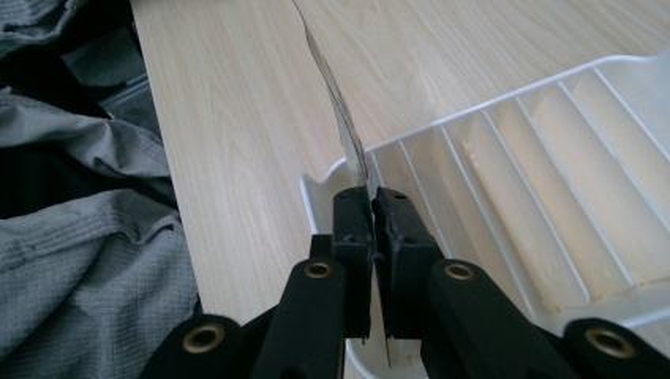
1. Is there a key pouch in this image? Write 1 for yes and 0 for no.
0
2. How far back from the lens is the spot at pixel [209, 232]? Round it. Reply in plain English.
From the lens, the spot at pixel [209, 232] is about 31 cm away.
3. Locate the tray and estimate the distance from the camera (cm).
[553, 158], 21 cm
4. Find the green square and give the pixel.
There isn't a green square in this view.
